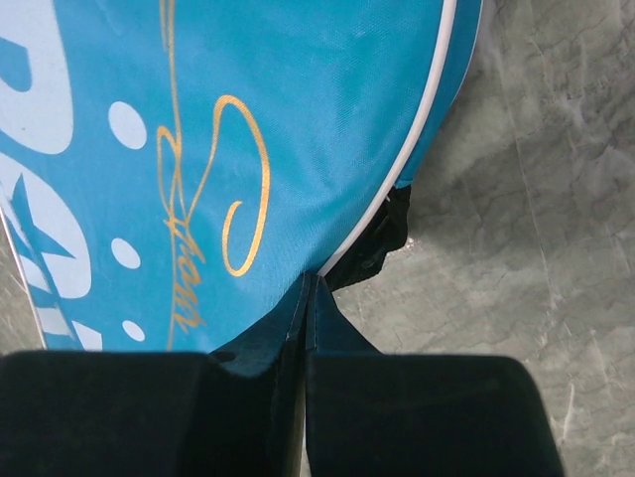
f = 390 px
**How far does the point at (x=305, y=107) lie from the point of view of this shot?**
0.124 m

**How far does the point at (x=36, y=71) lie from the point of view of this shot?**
0.165 m

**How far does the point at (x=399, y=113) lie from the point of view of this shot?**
0.113 m

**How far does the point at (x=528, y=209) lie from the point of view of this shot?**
0.128 m

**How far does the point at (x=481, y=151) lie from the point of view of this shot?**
0.126 m

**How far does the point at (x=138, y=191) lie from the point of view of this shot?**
0.176 m

